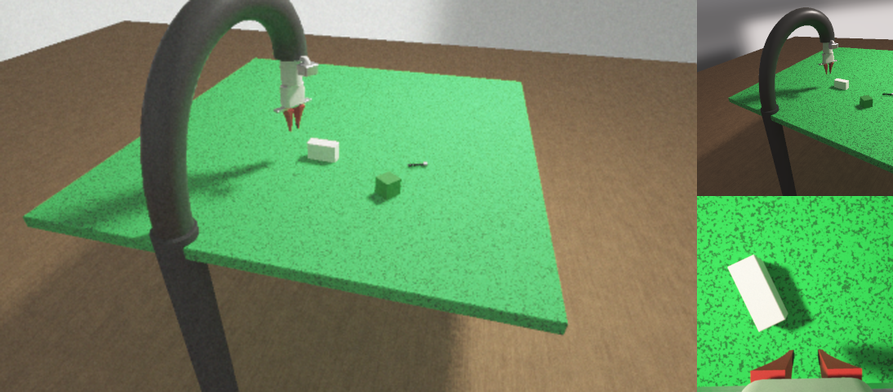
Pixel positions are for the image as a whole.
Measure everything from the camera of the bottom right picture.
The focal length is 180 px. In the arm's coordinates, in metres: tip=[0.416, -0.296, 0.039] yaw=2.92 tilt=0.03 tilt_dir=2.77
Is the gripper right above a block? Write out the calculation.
Block: at (758, 292)
Where the gripper would land: (803, 330)
Error right in the image: about -0.046 m
Error up in the image: about 0.051 m
Image right, in the arm's axes = (cos(yaw), sin(yaw)) = (cos(2.92), sin(2.92)) = (-0.976, 0.220)
Image up, in the arm's axes = (-sin(yaw), cos(yaw)) = (-0.220, -0.976)
Move = error right * image right + error up * image up = -0.046 * (-0.976, 0.220) + 0.051 * (-0.220, -0.976) = (0.034, -0.060) m
Goal = tip + move = (0.416, -0.296) + (0.034, -0.060) = (0.450, -0.356) m
Distance to move = sqrt(0.034^2 + (-0.060)^2) = 0.069 m
Lined up (within 0.02 m)? 0.069 >= 0.02, so no
